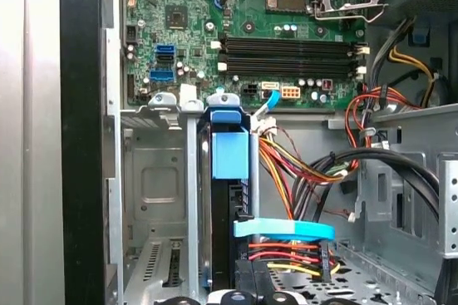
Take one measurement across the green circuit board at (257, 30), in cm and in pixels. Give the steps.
Real size ≈ 24.7 cm
Edges: (125, 30), (364, 30)
Size in the image = 364 - 125 = 239 px
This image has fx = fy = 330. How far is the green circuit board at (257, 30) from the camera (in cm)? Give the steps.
Depth = focal length · real size / size in the image = 330 · 24.7 / 239 = 34.1 cm
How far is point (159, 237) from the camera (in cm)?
33.8
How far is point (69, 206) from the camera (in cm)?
16.0
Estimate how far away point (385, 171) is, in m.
0.31
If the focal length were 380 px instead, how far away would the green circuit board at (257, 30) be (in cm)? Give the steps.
Depth = focal length · real size / size in the image = 380 · 24.7 / 239 = 39.3 cm
